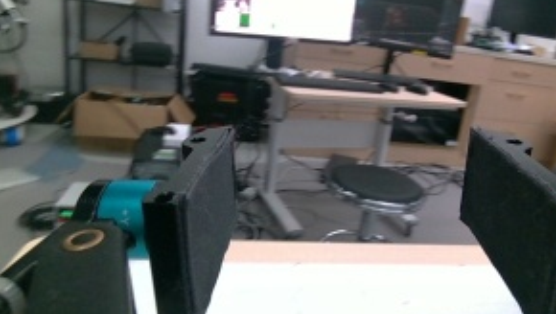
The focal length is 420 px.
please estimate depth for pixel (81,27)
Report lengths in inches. 120.2 in
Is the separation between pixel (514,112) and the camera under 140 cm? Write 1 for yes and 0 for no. 0
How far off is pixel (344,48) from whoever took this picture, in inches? 104.0 in
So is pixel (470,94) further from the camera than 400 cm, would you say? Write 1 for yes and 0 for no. 0
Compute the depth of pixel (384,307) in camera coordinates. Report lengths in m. 0.412 m
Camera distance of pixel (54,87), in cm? 302.0 cm
